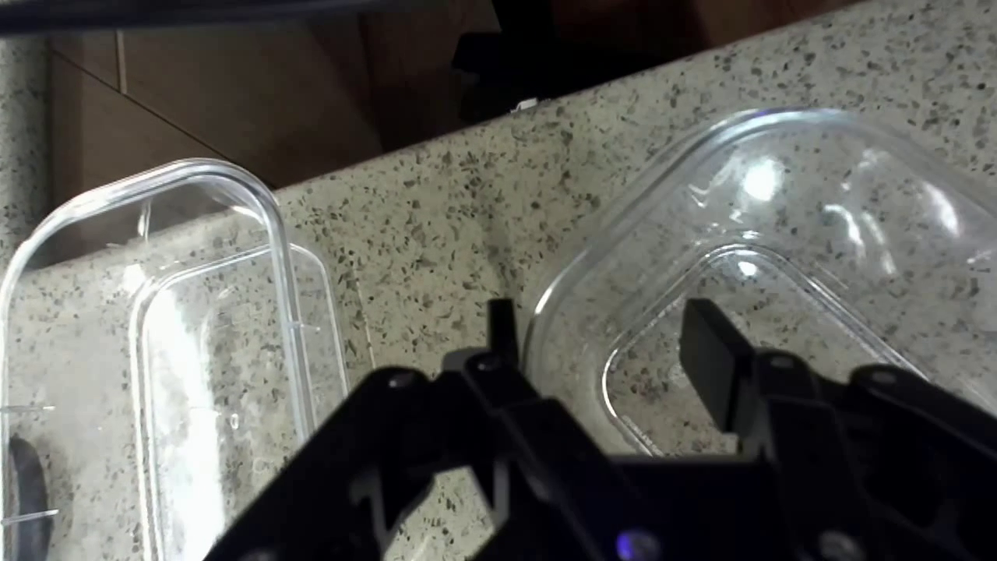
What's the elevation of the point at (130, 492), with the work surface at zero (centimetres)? Approx. 0.0 centimeters
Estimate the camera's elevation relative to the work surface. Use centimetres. Approx. 23.8 centimeters
